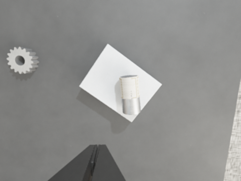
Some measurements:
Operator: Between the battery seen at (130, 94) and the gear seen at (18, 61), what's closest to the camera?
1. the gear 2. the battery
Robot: 2
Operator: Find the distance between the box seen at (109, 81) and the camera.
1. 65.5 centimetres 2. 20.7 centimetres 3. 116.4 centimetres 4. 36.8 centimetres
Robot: 2
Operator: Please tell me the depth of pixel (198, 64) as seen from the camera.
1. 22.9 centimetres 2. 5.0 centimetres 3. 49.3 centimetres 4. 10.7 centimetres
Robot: 1
